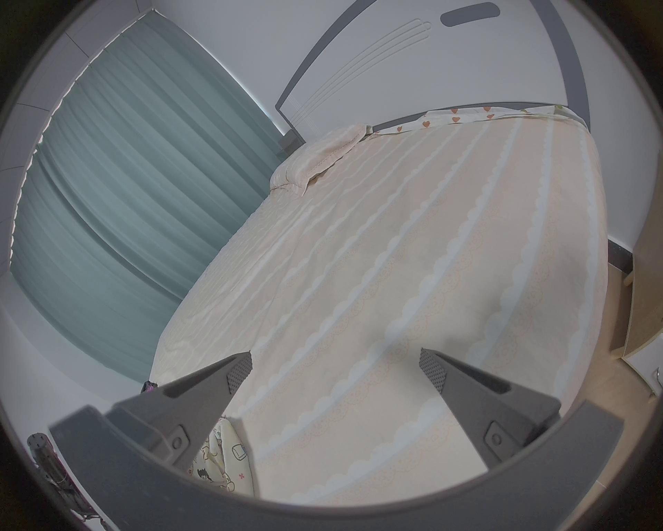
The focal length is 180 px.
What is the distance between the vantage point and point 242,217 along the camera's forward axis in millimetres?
1441

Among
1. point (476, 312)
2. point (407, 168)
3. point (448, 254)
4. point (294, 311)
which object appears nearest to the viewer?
point (476, 312)

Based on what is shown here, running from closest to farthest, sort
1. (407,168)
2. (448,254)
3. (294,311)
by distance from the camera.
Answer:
(448,254)
(294,311)
(407,168)

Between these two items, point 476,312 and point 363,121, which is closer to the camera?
point 476,312

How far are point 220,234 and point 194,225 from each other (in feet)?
0.77

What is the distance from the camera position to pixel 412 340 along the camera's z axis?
155mm

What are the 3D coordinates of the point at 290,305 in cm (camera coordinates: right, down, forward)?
(-6.9, 6.6, 29.8)

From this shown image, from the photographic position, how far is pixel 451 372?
6.1cm

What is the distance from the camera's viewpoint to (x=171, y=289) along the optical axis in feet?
4.28

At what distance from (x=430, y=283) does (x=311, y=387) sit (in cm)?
18.0

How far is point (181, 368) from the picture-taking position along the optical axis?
0.45 metres

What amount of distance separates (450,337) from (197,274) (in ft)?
6.02

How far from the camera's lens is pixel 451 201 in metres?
0.22

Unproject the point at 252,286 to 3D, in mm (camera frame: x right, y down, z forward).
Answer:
(-200, 53, 431)

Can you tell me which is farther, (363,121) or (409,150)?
(363,121)

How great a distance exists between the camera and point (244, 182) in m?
1.34

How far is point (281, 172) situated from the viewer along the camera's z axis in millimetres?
881

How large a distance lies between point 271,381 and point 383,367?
16.7cm

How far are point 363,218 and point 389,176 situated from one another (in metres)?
0.14

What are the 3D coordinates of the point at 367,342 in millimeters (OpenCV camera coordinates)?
(39, 82, 183)

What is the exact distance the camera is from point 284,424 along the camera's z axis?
170mm

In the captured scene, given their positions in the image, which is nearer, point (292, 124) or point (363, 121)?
point (363, 121)

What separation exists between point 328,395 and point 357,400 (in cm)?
3.6
